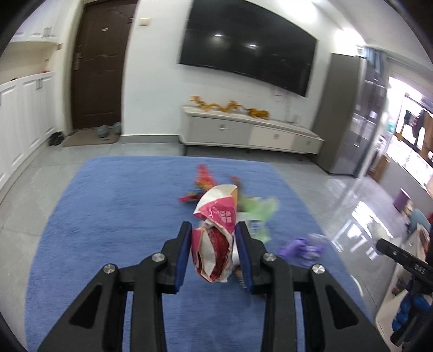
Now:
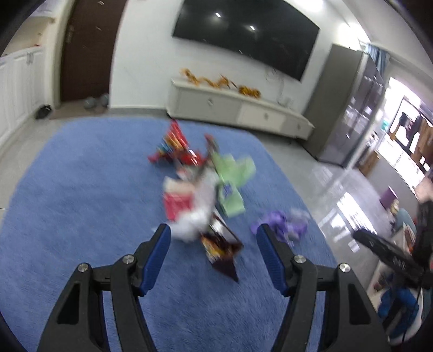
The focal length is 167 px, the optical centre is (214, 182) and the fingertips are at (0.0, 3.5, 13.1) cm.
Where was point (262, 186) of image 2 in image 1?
[282, 213]
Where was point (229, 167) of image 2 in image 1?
[256, 206]
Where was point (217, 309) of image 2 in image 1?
[243, 332]
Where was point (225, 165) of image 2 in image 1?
[251, 204]
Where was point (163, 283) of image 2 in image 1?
[194, 309]
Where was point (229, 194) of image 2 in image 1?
[258, 230]
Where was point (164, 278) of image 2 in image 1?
[195, 305]
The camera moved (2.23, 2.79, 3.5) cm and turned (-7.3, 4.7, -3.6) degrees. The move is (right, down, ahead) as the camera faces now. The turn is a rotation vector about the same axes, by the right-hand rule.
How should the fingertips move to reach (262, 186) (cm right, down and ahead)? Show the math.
Match in image 1: (282, 213)
Lens distortion: small
With the camera's turn undone = (282, 213) rotated by (7.3, -4.7, 3.6) degrees = (264, 194)
Disparity in y = 194 − 186 = 8 px, too small to triangulate
Depth ≈ 32.5 cm
Right of the camera ≈ 9.7 cm
Down from the camera ≈ 0.8 cm
From the fingertips = (right, down, depth) − fingertips = (9.7, 0.8, 32.5) − (0.0, 3.5, 13.1) = (9.7, -2.7, 19.4) cm
Is that point where the fingertips would close? no
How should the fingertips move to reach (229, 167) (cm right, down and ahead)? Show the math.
Match in image 1: (256, 206)
Lens distortion: small
With the camera's turn undone = (256, 206) rotated by (7.3, -4.7, 3.6) degrees = (240, 186)
Disparity in y = 186 − 167 = 19 px
Pixels from centre = 186 − 182 = 4 px
Depth = (focal length × move down − pixels from centre × move ahead) / disparity = (167 × 2.79 − 4 × 3.5) / 19 = (465.93 − 14) / 19 = 451.93 / 19 = 23.8 cm
Right of the camera ≈ 2.3 cm
Down from the camera ≈ -2.2 cm
From the fingertips = (right, down, depth) − fingertips = (2.3, -2.2, 23.8) − (0.0, 3.5, 13.1) = (2.3, -5.7, 10.7) cm
Is that point where the fingertips would close? no
